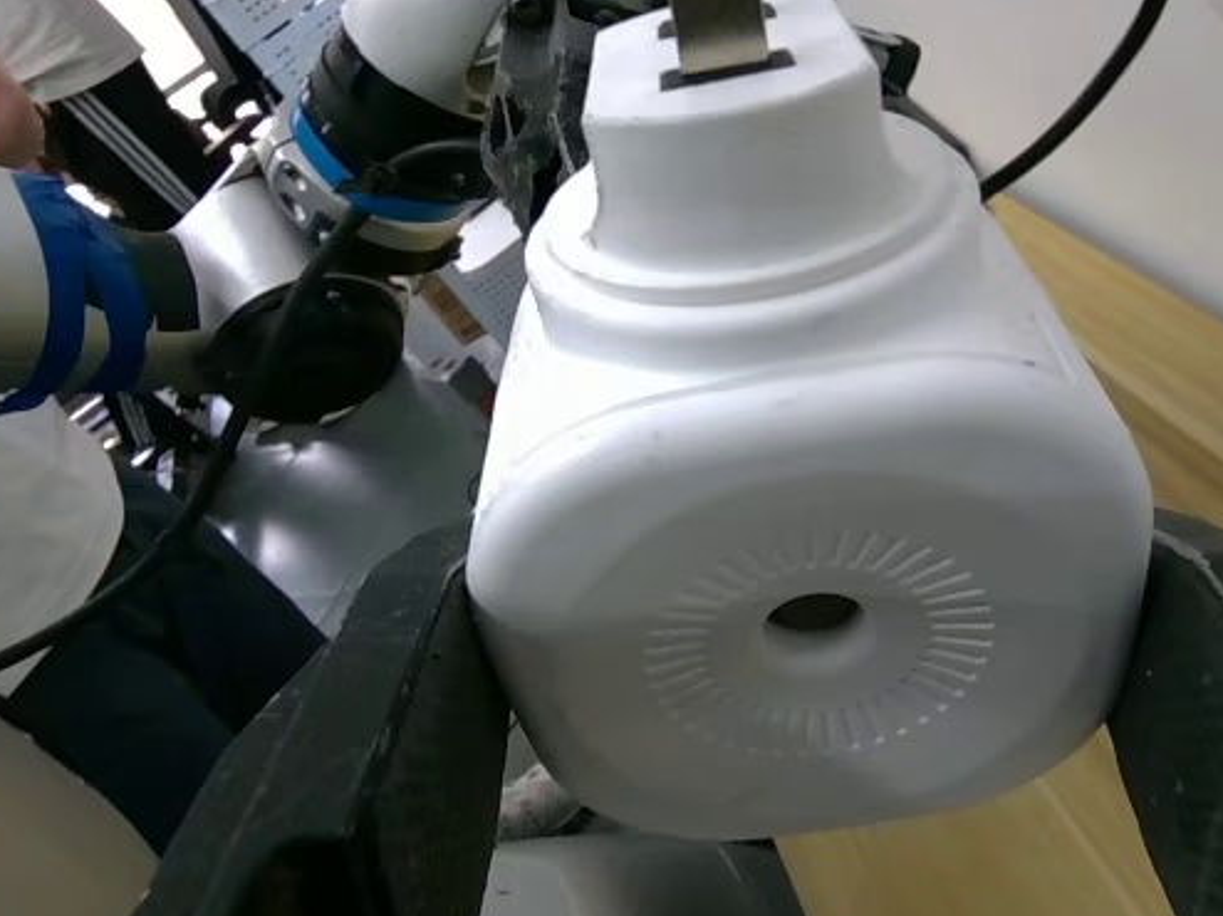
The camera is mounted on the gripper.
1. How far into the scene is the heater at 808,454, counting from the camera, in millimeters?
69 mm.
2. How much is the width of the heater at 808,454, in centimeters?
5.4 cm.
